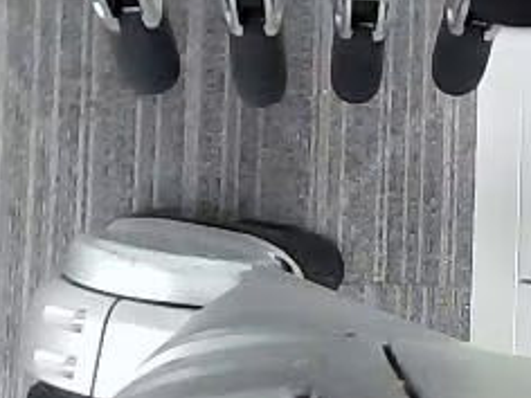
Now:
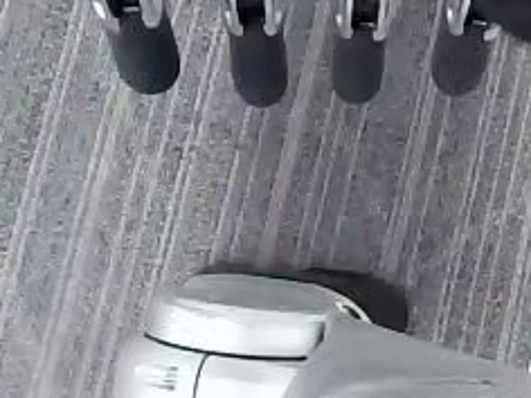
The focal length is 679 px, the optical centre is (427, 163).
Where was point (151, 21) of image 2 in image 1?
on the gripper
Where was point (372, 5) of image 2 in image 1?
on the gripper
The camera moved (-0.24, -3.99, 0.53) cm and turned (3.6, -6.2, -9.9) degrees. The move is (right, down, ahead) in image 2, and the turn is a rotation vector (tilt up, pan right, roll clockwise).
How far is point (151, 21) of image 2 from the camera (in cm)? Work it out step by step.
In image 1: it moves with the camera, so can't triangulate
Depth by eye ≈ 15.8 cm
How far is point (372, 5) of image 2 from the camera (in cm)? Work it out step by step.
In image 1: it moves with the camera, so can't triangulate
Depth by eye ≈ 19.4 cm
